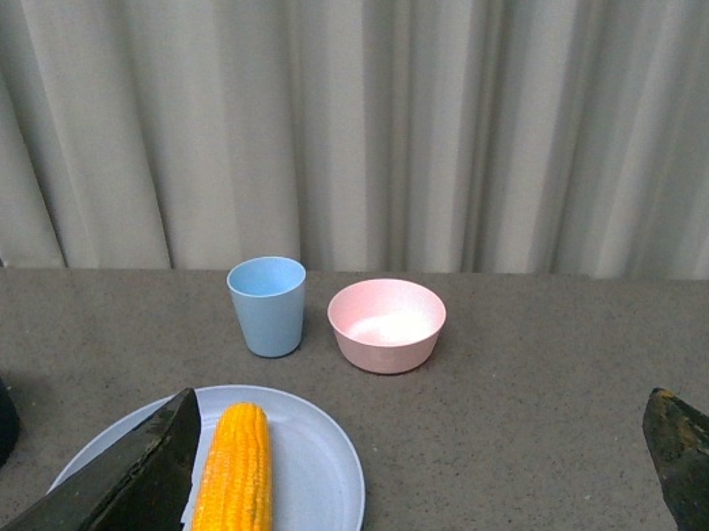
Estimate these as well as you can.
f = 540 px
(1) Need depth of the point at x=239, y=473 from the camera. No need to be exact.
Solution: 370 millimetres.
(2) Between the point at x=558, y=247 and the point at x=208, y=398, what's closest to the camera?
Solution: The point at x=208, y=398.
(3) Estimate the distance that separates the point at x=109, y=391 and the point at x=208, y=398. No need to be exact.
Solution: 119 millimetres.
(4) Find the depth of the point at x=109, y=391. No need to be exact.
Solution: 515 millimetres.
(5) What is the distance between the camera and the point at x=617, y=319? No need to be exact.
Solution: 609 millimetres.
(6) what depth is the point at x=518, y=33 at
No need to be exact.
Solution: 602 millimetres.
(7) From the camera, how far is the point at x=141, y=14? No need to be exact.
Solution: 587 millimetres.
